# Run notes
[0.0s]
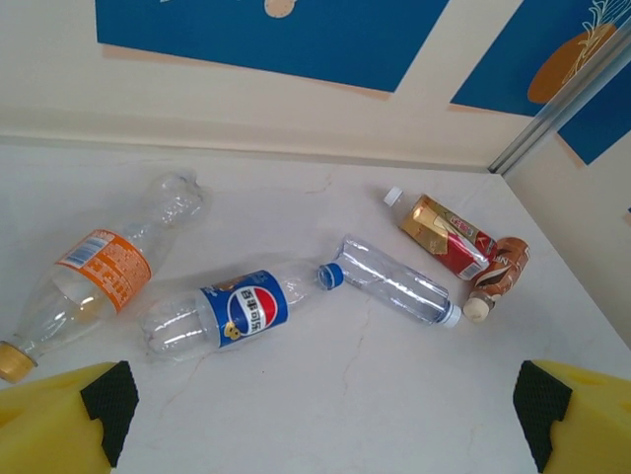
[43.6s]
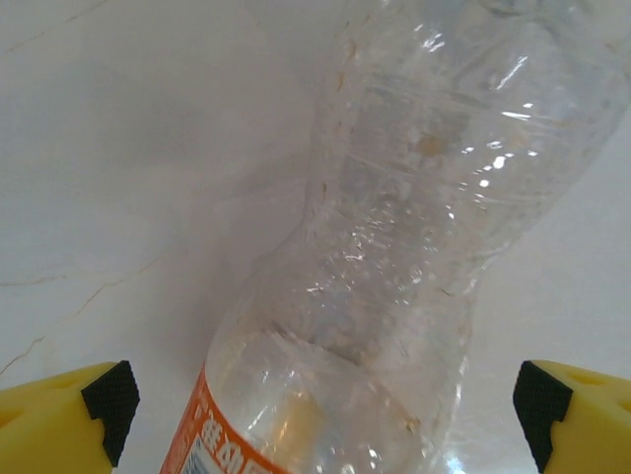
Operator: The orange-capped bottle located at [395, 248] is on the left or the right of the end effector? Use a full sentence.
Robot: The orange-capped bottle located at [395, 248] is positioned to the gripper's right.
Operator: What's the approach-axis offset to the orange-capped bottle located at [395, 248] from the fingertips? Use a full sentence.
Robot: Ignoring sideways offset, the orange-capped bottle located at [395, 248] is ahead of the fingertips along the gripper's pointing direction by 5.4 cm.
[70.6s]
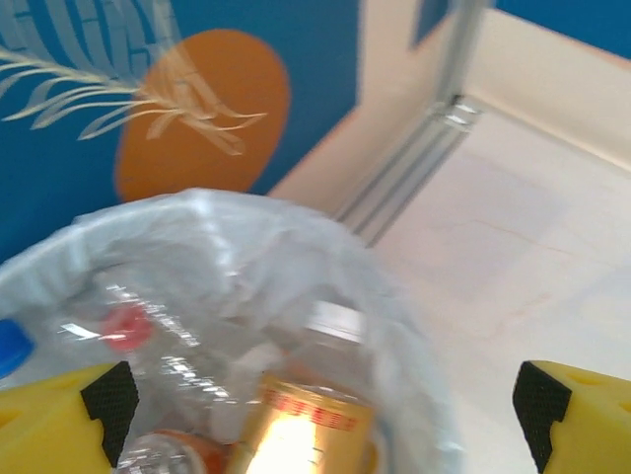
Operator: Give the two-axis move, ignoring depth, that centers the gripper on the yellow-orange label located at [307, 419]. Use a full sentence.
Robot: Relative to where the gripper currently aims, the yellow-orange label located at [307, 419] lies 0.6 cm left and 8.7 cm down.
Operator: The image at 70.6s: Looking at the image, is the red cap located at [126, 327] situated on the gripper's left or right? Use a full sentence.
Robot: To line up with the red cap located at [126, 327], the gripper must shift left.
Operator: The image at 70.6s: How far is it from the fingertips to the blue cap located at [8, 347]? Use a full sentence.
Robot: Measured from the fingertips, the blue cap located at [8, 347] is 18.6 cm away.
